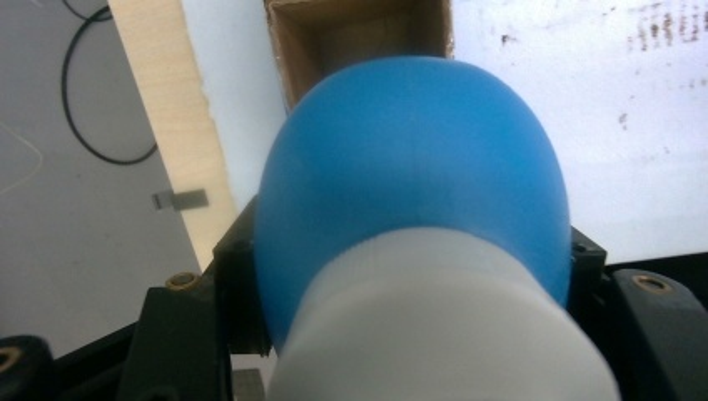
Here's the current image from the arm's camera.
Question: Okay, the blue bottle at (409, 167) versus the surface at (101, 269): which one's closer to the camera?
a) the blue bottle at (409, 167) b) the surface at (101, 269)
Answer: a) the blue bottle at (409, 167)

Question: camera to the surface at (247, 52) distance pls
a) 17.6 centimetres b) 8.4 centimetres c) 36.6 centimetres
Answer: c) 36.6 centimetres

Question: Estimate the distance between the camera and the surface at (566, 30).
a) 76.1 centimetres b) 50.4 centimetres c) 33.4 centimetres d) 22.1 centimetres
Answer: c) 33.4 centimetres

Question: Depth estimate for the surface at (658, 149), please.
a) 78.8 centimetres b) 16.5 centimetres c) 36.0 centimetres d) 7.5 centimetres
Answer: c) 36.0 centimetres

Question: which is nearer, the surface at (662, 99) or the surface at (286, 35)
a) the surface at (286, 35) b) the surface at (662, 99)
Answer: a) the surface at (286, 35)

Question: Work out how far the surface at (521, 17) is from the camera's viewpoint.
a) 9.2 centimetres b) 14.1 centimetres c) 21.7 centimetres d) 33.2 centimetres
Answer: d) 33.2 centimetres

